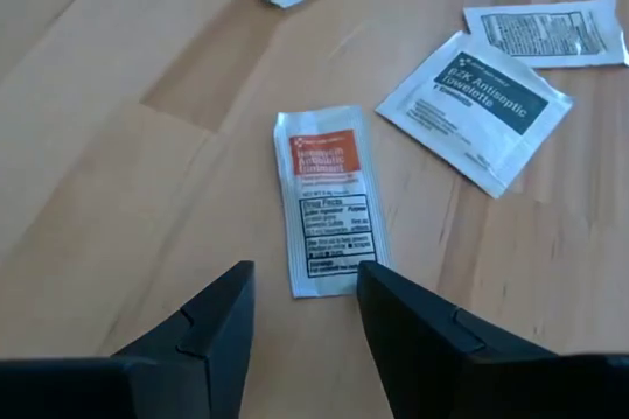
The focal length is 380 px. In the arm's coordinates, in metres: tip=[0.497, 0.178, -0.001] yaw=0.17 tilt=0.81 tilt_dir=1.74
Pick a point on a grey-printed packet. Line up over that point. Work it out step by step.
Grey-printed packet: pixel (479, 106)
Where the gripper would land: (310, 278)
Error right in the image ~ 0.062 m
Error up in the image ~ 0.062 m
Image right, in the arm's axes = (cos(yaw), sin(yaw)) = (cos(0.17), sin(0.17)) = (0.986, 0.169)
Image up, in the arm's axes = (-sin(yaw), cos(yaw)) = (-0.169, 0.986)
Move = error right * image right + error up * image up = 0.062 * (0.986, 0.169) + 0.062 * (-0.169, 0.986) = (0.051, 0.072) m
Target = tip + move = (0.497, 0.178) + (0.051, 0.072) = (0.548, 0.250) m
Distance to move = sqrt(0.051**2 + 0.072**2) = 0.088 m
Lined up before moving (within 0.02 m)? 0.088 >= 0.02, so no
